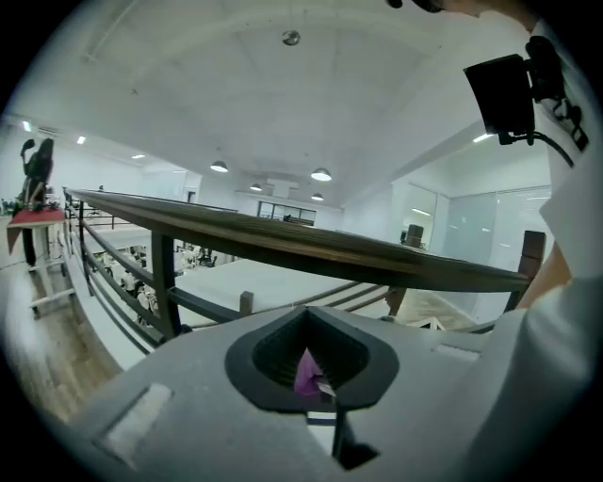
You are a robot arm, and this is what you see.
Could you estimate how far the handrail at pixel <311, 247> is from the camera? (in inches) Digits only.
8.7
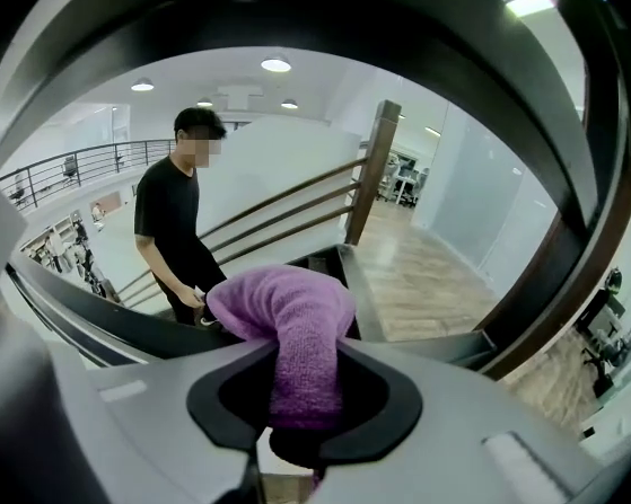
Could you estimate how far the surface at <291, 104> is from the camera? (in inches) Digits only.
164.6
